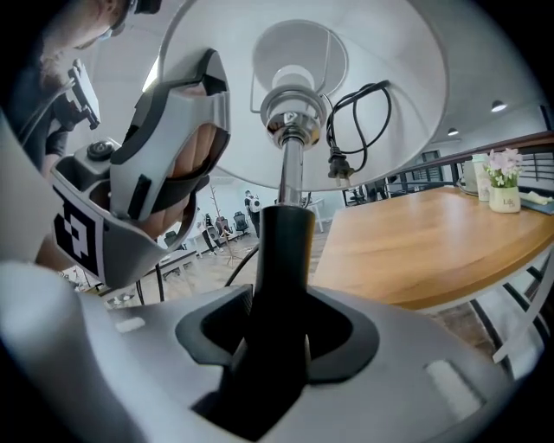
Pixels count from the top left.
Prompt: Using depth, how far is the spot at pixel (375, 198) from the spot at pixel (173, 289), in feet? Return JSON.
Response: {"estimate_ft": 14.4}

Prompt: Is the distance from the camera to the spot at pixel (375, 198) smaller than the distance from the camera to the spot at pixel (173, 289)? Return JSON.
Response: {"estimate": false}

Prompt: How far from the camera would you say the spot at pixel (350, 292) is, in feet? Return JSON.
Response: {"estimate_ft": 0.7}

